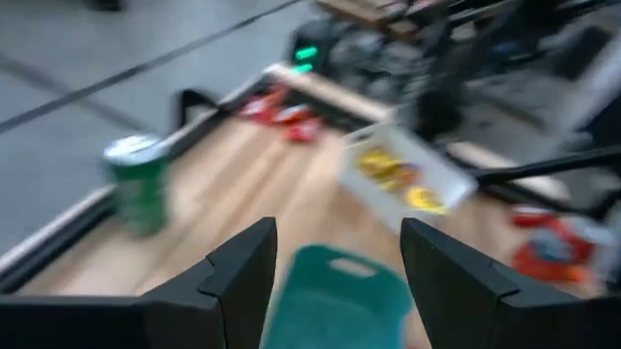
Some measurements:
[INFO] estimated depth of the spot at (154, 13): 118.9in
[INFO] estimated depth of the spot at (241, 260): 2.8in
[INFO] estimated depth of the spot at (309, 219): 19.4in
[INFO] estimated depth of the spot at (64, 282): 13.3in
